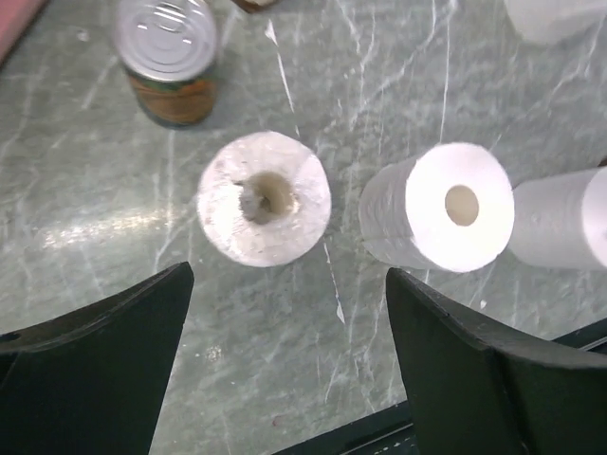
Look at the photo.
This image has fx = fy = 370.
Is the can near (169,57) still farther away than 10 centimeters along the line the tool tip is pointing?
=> Yes.
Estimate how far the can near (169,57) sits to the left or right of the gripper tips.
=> Left: 8.8 centimeters.
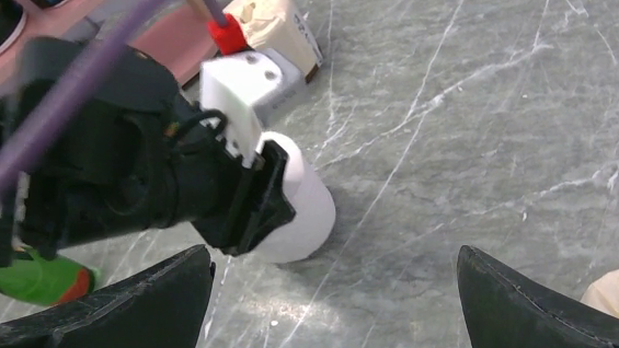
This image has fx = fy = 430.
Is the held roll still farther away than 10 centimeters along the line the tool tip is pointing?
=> Yes.
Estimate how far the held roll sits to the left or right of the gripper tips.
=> Left: 4.2 centimeters.
